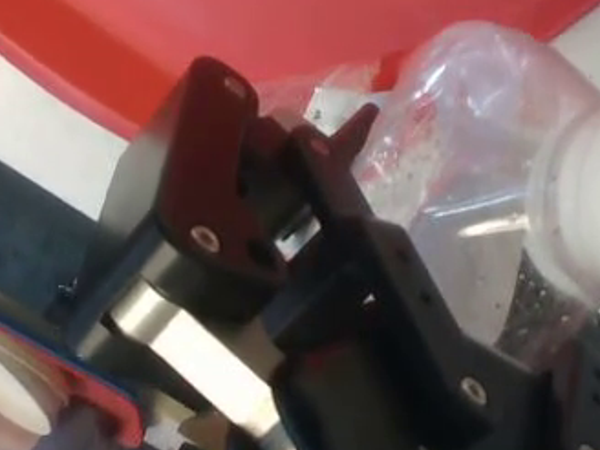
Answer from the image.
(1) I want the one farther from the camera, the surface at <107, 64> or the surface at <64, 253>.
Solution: the surface at <64, 253>
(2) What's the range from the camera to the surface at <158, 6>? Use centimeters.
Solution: about 49.1 cm
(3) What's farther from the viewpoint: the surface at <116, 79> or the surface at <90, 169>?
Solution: the surface at <90, 169>
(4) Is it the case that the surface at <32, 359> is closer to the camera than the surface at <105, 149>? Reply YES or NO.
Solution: NO
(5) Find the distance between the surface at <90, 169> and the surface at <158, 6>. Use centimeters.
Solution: about 20.3 cm
